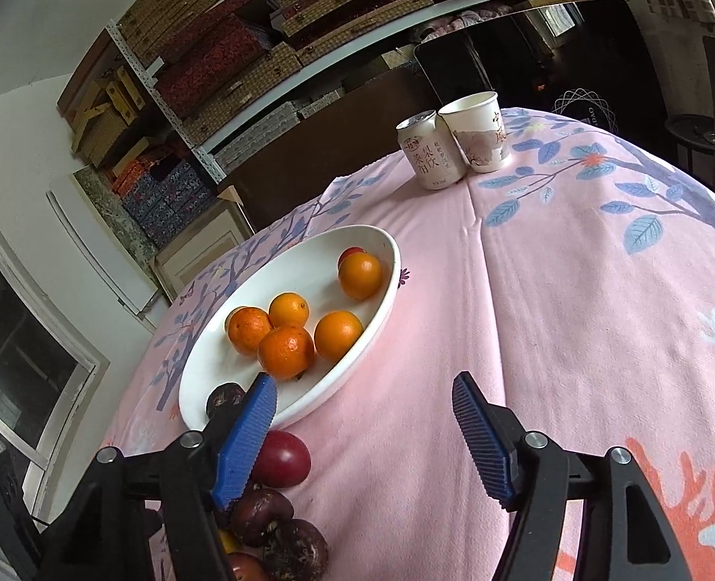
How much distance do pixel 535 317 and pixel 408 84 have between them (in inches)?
40.77

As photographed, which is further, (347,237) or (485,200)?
(347,237)

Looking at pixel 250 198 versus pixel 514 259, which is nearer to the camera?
pixel 514 259

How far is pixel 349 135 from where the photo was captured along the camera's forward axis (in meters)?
1.037

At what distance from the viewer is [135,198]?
129.3 cm

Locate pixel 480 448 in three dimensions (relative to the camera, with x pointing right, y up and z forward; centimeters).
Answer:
(3.7, -4.7, 8.1)

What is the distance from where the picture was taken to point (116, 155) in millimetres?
1195

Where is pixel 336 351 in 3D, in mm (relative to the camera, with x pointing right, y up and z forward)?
(-14, -40, 205)

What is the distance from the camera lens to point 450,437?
0.488 ft

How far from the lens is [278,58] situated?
34.77 inches

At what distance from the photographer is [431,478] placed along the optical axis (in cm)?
13.7

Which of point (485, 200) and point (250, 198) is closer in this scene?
point (485, 200)

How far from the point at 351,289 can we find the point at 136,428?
0.384 meters

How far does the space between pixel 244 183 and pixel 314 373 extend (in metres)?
1.150

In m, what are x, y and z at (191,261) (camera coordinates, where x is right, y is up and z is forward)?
(-0.771, 0.135, 1.319)

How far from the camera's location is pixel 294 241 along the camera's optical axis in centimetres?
49.0

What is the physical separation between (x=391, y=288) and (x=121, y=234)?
167.0cm

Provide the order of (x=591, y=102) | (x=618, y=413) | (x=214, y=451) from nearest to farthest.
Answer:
(x=214, y=451) < (x=618, y=413) < (x=591, y=102)

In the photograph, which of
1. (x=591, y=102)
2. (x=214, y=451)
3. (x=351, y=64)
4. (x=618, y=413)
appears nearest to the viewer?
(x=214, y=451)

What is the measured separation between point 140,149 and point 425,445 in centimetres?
175.3

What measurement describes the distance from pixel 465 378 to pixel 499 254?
150 mm

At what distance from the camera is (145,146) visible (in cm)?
122.2

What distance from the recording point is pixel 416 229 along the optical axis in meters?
0.322
